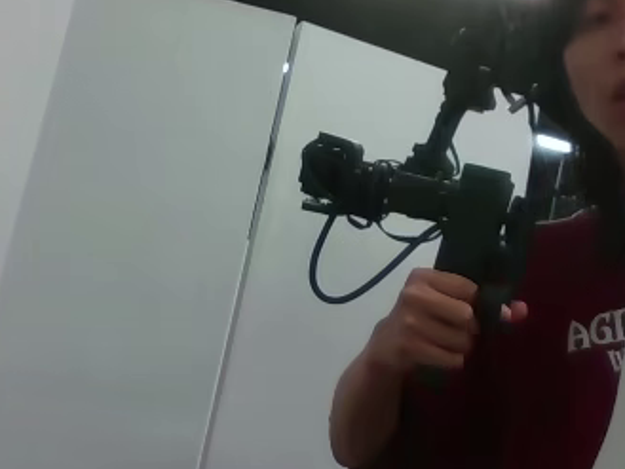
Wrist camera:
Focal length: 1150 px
Q1. depth check: the person at [595, 329] vs pixel [189, 215], which is farther
Tell me briefly.
A1. I'd go with pixel [189, 215].

Q2. Depth of pixel [35, 454] from the viewer? Tell me briefly.
A2. Looks like 131 centimeters.

Q3. What is the depth value of pixel [293, 464]? Tell me briefly.
A3. It's about 141 centimeters away.

Q4. Out of pixel [114, 458] and pixel [584, 312], which one is the farther away? Tell me briefly.
A4. Pixel [114, 458] is further.

Q5. Say the depth of pixel [54, 407]. Tell me briefly.
A5. 133 centimeters from the camera.

